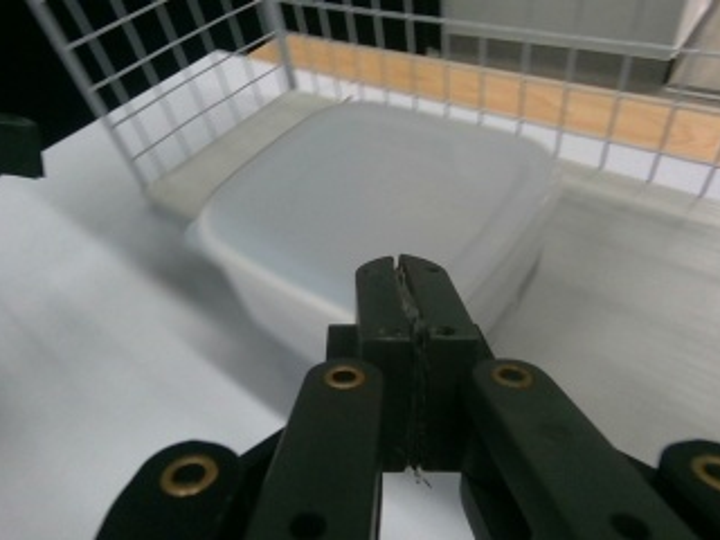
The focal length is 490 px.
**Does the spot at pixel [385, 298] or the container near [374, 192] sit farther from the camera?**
The container near [374, 192], it's more distant.

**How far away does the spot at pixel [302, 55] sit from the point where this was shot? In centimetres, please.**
Around 46.9 cm.

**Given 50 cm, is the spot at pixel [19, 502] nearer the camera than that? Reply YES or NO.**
YES

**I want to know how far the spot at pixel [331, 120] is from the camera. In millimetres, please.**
It's 229 mm away.

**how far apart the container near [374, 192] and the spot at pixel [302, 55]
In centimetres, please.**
The distance is about 33.3 cm.

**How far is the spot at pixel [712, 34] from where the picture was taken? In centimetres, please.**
148.1 cm or so.

